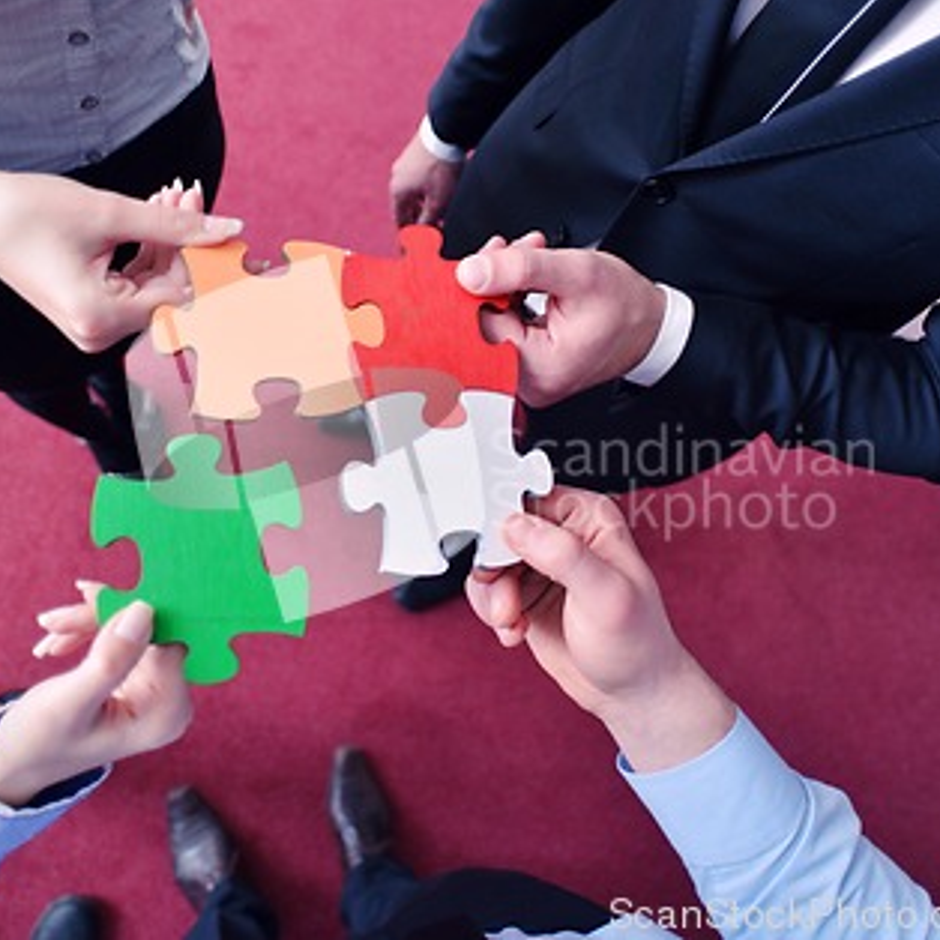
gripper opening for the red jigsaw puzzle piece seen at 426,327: 3.5 inches
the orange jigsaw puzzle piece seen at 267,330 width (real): 4.6 inches
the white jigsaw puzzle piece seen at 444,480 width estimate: 4.2 inches
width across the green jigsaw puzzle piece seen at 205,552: 4.6 inches
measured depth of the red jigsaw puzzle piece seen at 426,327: 25.1 inches
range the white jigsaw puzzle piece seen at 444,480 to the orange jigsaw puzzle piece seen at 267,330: 4.7 inches
